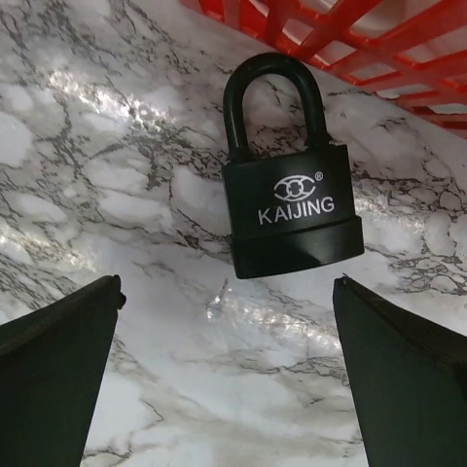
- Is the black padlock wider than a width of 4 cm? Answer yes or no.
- yes
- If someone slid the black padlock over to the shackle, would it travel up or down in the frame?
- up
